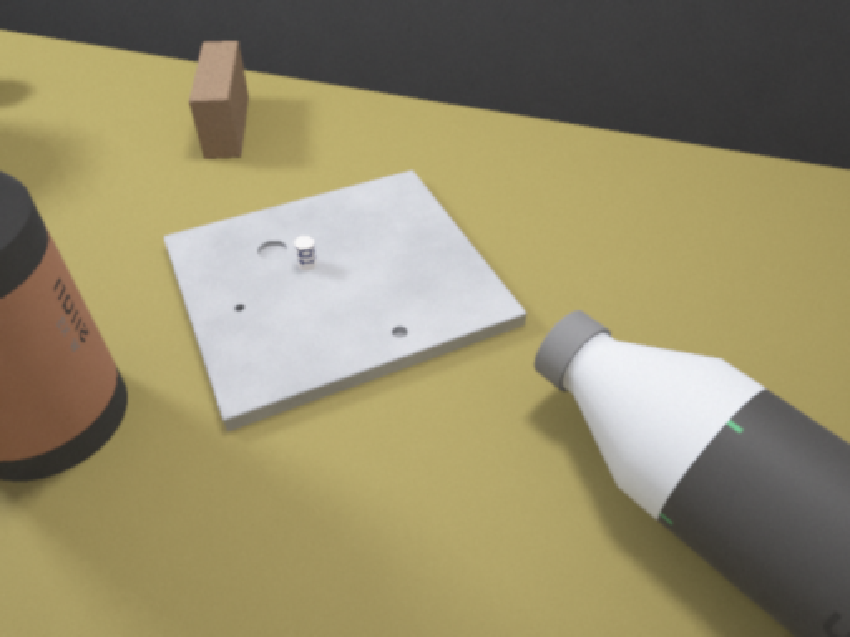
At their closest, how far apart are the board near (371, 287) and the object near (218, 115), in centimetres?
7
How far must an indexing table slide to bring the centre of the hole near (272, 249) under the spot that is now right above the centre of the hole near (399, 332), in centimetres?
9
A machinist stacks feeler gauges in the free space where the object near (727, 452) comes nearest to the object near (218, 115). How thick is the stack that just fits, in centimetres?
24
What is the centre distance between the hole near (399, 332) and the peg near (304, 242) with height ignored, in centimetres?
6
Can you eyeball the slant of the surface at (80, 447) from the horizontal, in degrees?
90
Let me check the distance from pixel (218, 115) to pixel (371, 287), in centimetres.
15
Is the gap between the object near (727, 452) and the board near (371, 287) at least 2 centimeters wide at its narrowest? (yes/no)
Yes
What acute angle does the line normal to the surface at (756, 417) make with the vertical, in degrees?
0
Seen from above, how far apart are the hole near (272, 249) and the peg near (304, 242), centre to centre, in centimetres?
2
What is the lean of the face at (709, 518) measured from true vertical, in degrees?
19
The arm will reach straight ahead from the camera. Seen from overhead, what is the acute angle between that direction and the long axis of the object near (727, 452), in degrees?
41
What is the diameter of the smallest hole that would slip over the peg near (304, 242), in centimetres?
1
